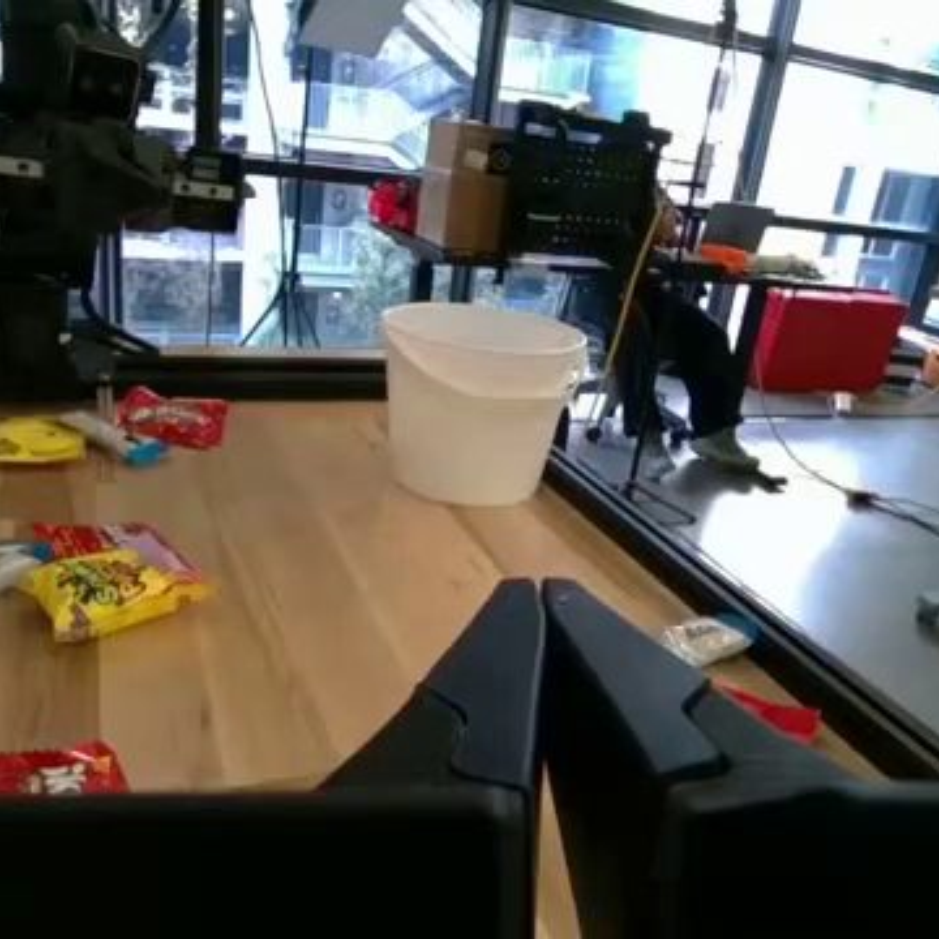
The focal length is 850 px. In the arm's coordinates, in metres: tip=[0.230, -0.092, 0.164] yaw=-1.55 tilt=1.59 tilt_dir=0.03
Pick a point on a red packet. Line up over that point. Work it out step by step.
Red packet: at (76, 770)
Where the gripper would land: below the image
Offset right in the image: about -0.129 m
Offset up in the image: about 0.150 m
Image right, in the arm's axes = (cos(yaw), sin(yaw)) = (cos(-1.55), sin(-1.55)) = (0.021, -1.000)
Image up, in the arm's axes = (-sin(yaw), cos(yaw)) = (1.000, 0.021)
Move = offset right * image right + offset up * image up = -0.129 * (0.021, -1.000) + 0.150 * (1.000, 0.021) = (0.147, 0.132) m
Target = tip + move = (0.230, -0.092) + (0.147, 0.132) = (0.377, 0.040) m
Distance to move = sqrt(0.147^2 + 0.132^2) = 0.198 m
Lined up already (within 0.02 m)? 0.198 >= 0.02, so no
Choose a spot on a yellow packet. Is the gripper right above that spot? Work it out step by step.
Yellow packet: at (100, 590)
Where the gripper would land: below the image
Offset right in the image: about -0.163 m
Offset up in the image: about 0.252 m
Image right, in the arm's axes = (cos(yaw), sin(yaw)) = (cos(-1.55), sin(-1.55)) = (0.021, -1.000)
Image up, in the arm's axes = (-sin(yaw), cos(yaw)) = (1.000, 0.021)
Move = offset right * image right + offset up * image up = -0.163 * (0.021, -1.000) + 0.252 * (1.000, 0.021) = (0.249, 0.168) m
Target = tip + move = (0.230, -0.092) + (0.249, 0.168) = (0.479, 0.076) m
Distance to move = sqrt(0.249^2 + 0.168^2) = 0.300 m
Lined up (within 0.02 m)? 0.300 >= 0.02, so no
